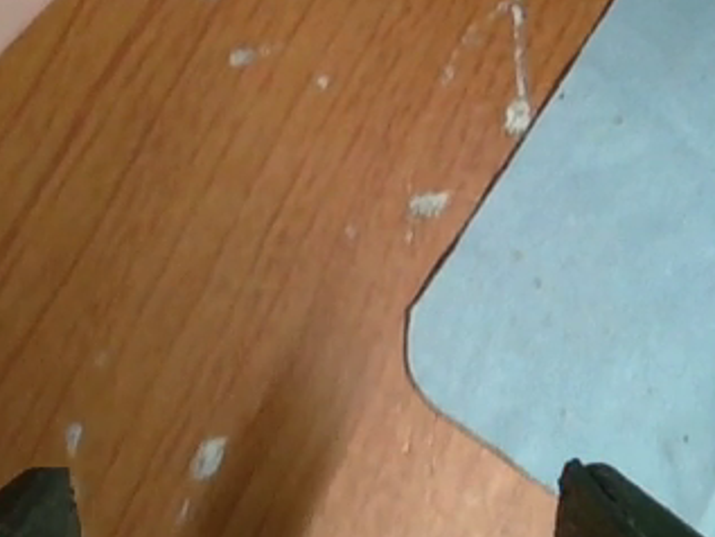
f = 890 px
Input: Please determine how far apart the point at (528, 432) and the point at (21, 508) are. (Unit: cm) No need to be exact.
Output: It comes to 8 centimeters.
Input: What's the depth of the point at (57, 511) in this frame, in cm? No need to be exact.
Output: Roughly 9 centimeters.
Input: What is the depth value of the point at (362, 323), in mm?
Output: The point at (362, 323) sits about 130 millimeters away.
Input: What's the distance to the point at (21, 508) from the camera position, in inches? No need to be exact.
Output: It's 3 inches away.
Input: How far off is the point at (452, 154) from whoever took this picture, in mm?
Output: 136 millimeters from the camera.
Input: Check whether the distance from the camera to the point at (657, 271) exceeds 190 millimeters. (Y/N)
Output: N
